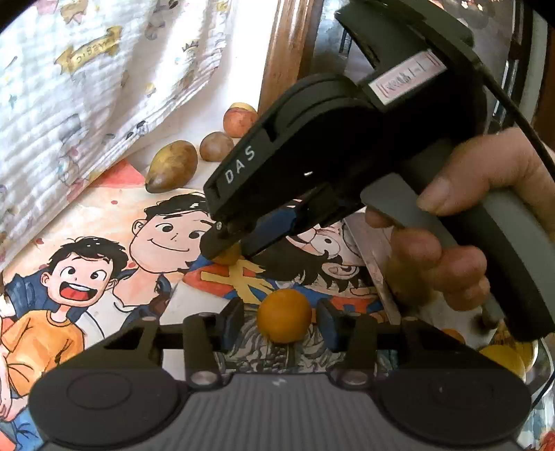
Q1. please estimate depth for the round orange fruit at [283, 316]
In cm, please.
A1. approx. 14.1 centimeters

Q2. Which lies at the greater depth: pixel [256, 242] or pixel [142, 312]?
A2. pixel [256, 242]

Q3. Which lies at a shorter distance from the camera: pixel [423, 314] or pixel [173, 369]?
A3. pixel [173, 369]

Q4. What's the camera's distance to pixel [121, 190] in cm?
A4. approx. 23.9 centimeters

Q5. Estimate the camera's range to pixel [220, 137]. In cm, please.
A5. approx. 33.8 centimeters

